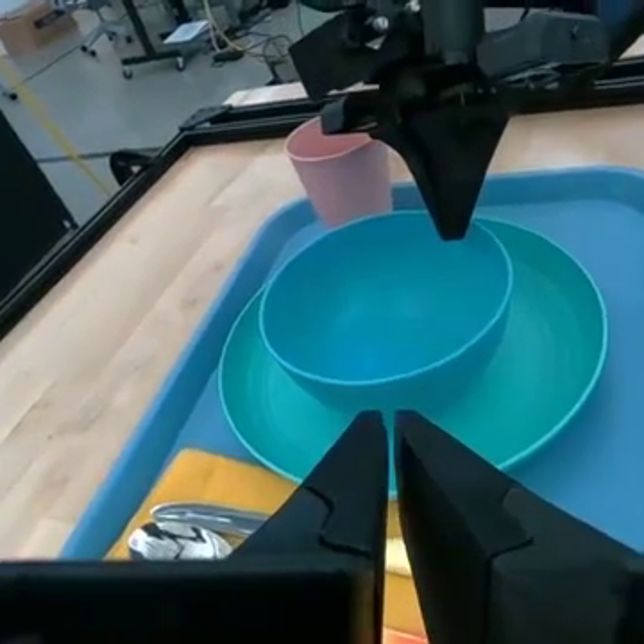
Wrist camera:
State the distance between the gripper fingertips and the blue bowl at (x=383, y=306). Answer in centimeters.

It's 29.8 centimeters.

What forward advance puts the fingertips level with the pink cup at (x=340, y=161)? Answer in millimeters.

It's 357 millimeters.

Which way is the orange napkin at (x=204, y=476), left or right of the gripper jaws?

Left, judging by the image.

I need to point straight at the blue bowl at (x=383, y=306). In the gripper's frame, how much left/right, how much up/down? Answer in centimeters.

The gripper should go 2.8 centimeters right and 6.8 centimeters down.

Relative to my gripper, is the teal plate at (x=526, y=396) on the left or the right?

The teal plate at (x=526, y=396)? right.

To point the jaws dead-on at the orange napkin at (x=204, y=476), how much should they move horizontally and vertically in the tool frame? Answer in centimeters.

It's 8.9 centimeters left and 16.1 centimeters down.

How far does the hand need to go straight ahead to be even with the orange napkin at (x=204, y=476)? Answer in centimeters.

I'd say 22.0 centimeters.

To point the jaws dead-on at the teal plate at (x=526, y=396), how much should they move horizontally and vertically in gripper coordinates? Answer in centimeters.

Move 11.2 centimeters right and 10.5 centimeters down.

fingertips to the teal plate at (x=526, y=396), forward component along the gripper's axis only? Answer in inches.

Looks like 8.8 inches.

